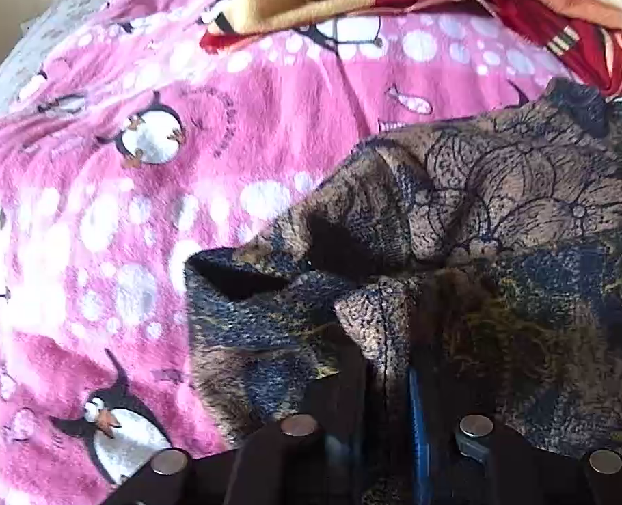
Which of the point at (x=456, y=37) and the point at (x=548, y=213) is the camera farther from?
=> The point at (x=456, y=37).
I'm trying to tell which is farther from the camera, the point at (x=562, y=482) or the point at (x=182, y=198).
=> The point at (x=182, y=198).
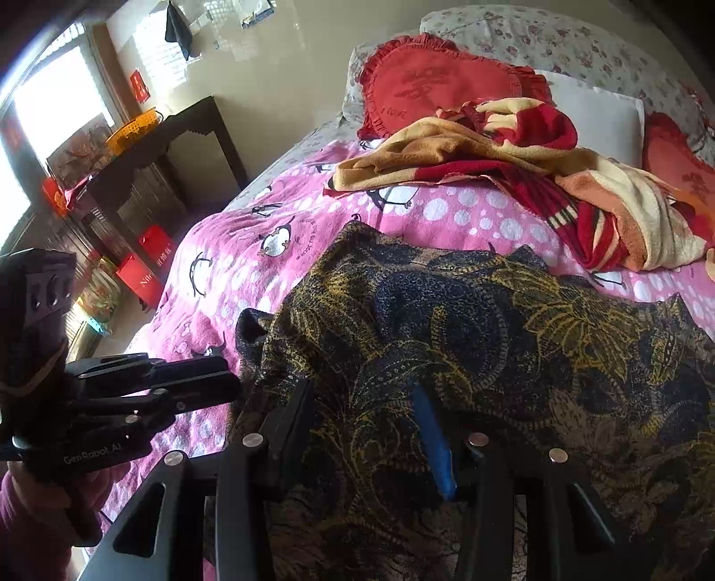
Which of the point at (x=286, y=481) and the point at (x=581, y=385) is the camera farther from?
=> The point at (x=581, y=385).
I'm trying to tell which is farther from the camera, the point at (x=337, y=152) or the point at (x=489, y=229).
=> The point at (x=337, y=152).
